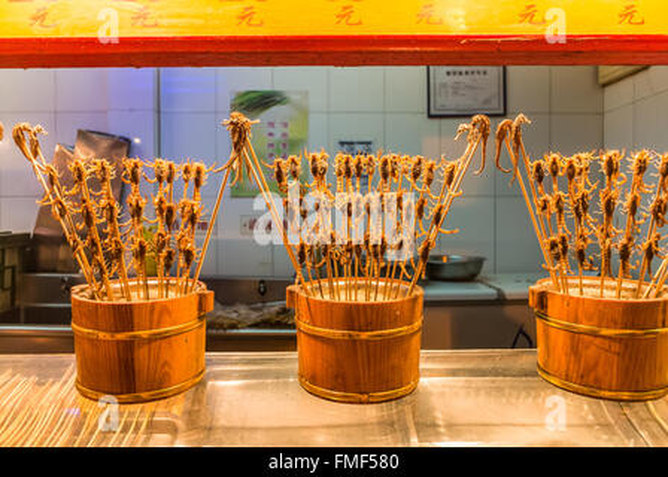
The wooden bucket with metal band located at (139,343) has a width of 188 mm.
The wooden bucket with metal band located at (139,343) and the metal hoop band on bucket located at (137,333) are 16 mm apart.
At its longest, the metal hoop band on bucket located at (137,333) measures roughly 183 mm.
